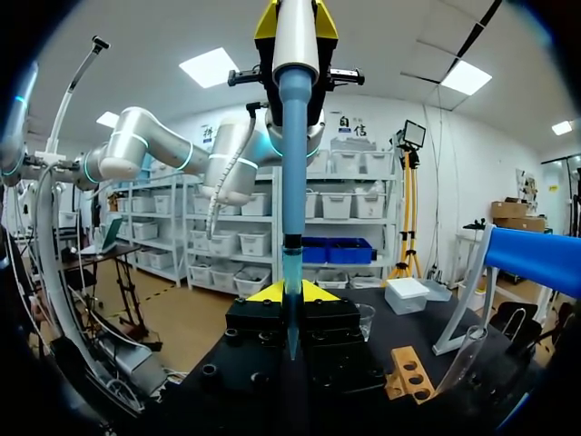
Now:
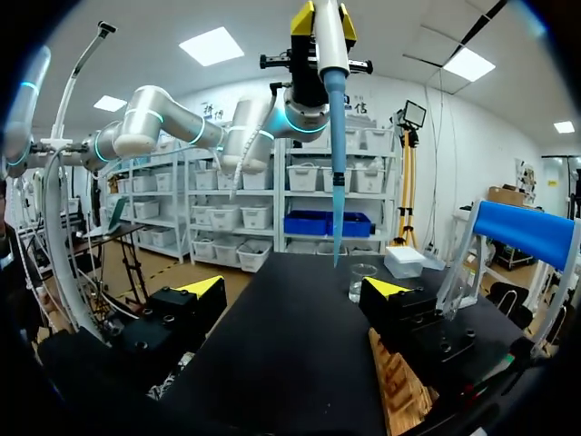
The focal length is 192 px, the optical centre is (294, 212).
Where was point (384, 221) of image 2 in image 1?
[386, 246]
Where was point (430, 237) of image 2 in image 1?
[434, 259]
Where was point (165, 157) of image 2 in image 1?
[164, 179]
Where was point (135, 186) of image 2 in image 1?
[134, 206]
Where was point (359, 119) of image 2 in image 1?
[359, 142]
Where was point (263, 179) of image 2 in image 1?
[261, 205]
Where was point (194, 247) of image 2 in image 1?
[191, 272]
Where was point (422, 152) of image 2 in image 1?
[423, 172]
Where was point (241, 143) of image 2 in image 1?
[218, 172]
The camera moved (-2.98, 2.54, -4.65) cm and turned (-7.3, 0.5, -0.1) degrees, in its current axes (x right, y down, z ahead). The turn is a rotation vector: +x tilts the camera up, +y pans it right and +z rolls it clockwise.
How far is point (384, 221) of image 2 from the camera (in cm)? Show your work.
In image 1: (386, 246)
Lens distortion: too large to triangulate
Depth by eye ≈ 214.1 cm
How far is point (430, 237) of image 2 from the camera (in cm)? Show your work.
In image 1: (434, 259)
Lens distortion: too large to triangulate
Depth by eye ≈ 215.8 cm
